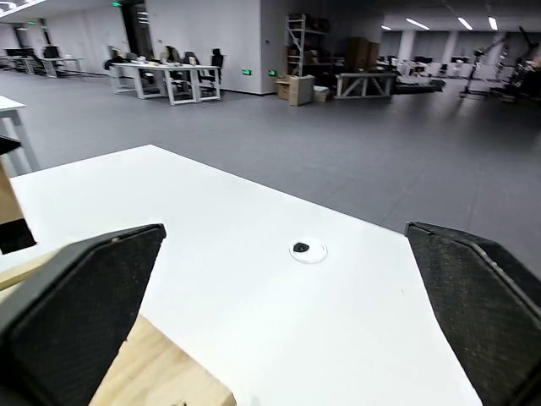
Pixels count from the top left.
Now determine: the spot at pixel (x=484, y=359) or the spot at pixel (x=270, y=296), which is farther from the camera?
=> The spot at pixel (x=270, y=296)
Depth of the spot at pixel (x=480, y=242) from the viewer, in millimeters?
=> 66mm
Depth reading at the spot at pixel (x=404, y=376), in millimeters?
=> 244mm
